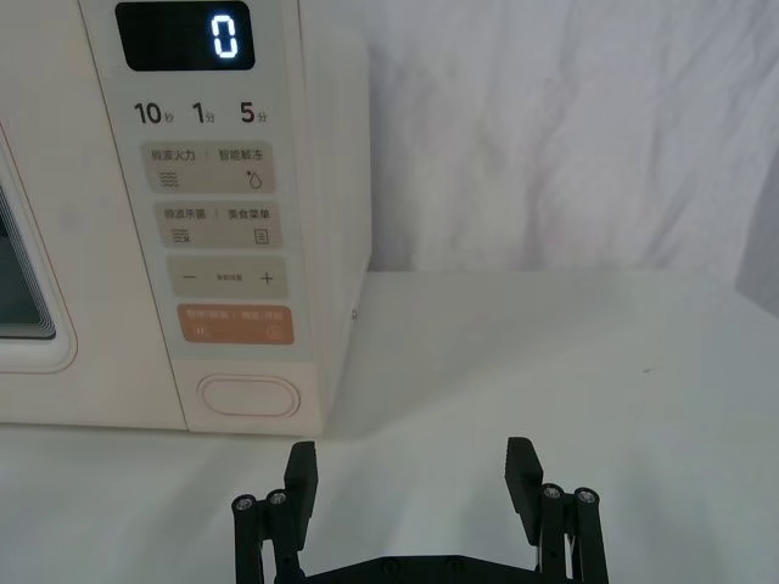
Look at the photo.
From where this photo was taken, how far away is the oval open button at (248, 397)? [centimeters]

The oval open button at (248, 397) sits about 26.5 cm away.

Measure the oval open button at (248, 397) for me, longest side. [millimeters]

56 mm.

